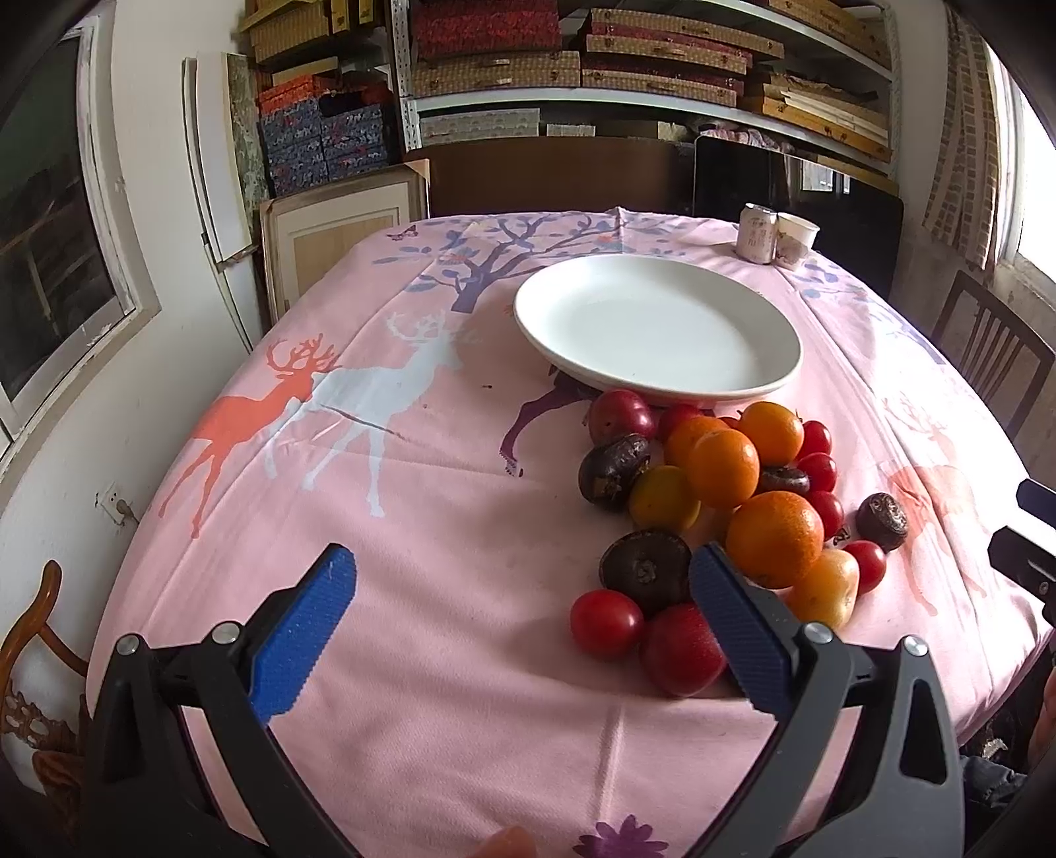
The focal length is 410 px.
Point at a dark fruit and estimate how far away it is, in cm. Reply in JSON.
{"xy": [610, 468], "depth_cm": 19.5}
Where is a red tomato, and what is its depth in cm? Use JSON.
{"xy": [606, 621], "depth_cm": 14.9}
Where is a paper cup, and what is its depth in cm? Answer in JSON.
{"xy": [797, 233], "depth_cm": 46.3}
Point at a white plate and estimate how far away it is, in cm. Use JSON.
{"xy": [665, 329], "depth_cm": 35.1}
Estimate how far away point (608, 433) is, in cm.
23.1
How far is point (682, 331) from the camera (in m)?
0.347
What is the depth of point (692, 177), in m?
1.061
